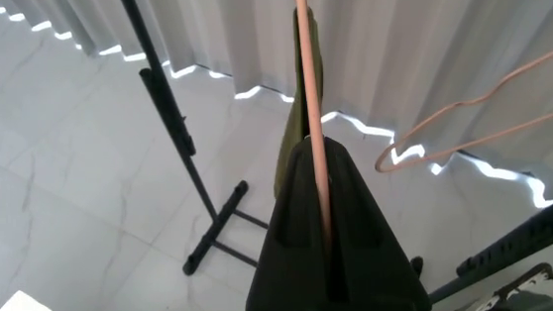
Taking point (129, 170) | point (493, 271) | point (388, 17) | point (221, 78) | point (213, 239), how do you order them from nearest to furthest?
point (493, 271)
point (388, 17)
point (213, 239)
point (129, 170)
point (221, 78)

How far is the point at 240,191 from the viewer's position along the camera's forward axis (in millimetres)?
1297

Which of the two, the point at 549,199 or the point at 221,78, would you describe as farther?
the point at 221,78

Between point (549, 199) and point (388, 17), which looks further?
point (549, 199)

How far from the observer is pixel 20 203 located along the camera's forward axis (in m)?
1.311

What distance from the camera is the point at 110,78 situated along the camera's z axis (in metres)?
1.747

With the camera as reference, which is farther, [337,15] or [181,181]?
[181,181]

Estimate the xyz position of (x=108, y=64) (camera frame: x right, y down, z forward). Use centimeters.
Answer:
(-93.9, -50.7, 181.0)

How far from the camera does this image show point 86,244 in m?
1.212

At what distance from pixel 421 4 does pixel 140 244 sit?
1.271 m

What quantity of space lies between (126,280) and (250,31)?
3.582ft

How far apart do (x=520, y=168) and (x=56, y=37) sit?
255.8cm

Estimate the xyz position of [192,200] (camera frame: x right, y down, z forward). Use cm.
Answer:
(-34.0, 18.3, 131.0)

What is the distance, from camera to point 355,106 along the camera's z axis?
1.450m

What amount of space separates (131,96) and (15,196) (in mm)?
662

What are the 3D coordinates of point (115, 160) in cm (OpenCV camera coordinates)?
(-71.3, 2.4, 143.6)

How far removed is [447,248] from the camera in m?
1.157

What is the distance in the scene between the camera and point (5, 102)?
165.6cm

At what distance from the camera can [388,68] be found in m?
1.191

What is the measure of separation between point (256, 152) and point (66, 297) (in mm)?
867

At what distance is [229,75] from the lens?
1704mm

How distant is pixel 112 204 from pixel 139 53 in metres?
0.916

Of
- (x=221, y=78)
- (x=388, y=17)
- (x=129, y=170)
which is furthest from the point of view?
(x=221, y=78)
